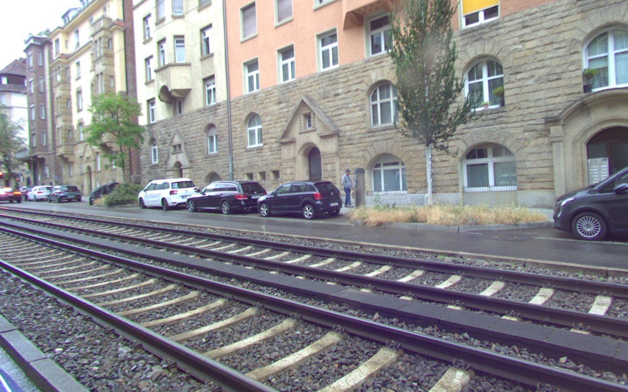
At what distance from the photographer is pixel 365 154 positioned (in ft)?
62.7

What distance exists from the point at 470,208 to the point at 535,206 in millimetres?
2733

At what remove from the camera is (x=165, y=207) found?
74.7ft

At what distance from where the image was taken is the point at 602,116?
41.5 feet

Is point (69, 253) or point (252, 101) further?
point (252, 101)

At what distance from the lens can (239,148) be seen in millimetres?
25768

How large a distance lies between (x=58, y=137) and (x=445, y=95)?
47.2 metres

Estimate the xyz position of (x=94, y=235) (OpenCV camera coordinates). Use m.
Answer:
(-6.72, 1.17, 13.14)

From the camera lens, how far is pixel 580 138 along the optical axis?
518 inches

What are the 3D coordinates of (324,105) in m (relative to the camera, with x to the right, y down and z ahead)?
(0.53, -4.46, 20.81)

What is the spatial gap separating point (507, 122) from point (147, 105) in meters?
29.0

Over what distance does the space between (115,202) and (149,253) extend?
68.0 ft

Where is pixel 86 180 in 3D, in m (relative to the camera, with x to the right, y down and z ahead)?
(-23.43, -1.62, 43.93)

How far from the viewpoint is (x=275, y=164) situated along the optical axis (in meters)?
23.6

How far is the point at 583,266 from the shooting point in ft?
29.9

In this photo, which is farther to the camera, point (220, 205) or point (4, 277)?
point (220, 205)

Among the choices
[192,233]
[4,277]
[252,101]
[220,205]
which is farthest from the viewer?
[252,101]

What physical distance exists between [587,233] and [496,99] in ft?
26.0

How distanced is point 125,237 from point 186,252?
4.81 m

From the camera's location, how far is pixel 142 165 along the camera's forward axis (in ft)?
115

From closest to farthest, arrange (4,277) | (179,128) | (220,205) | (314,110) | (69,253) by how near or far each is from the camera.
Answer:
(4,277) < (69,253) < (220,205) < (314,110) < (179,128)

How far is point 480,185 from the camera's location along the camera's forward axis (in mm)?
16087

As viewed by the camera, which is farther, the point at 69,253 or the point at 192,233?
the point at 192,233
